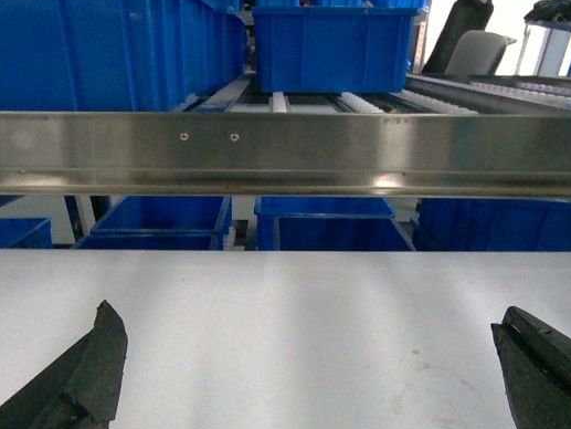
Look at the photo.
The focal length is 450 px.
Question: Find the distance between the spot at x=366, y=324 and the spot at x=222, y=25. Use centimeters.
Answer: 71.1 cm

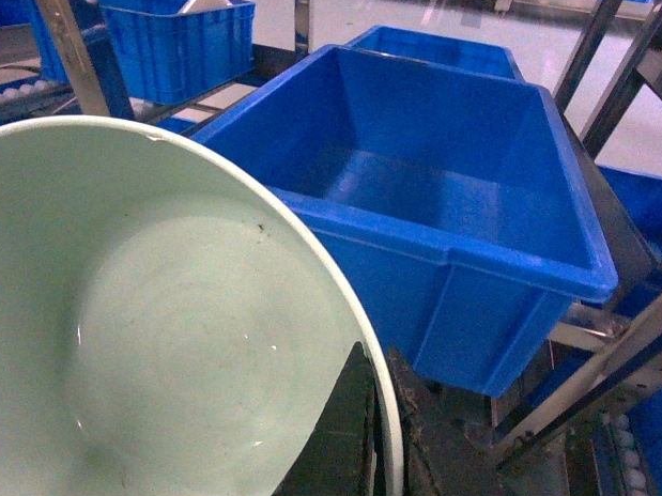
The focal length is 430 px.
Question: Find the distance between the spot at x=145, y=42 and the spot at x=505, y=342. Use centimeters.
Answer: 81.3 cm

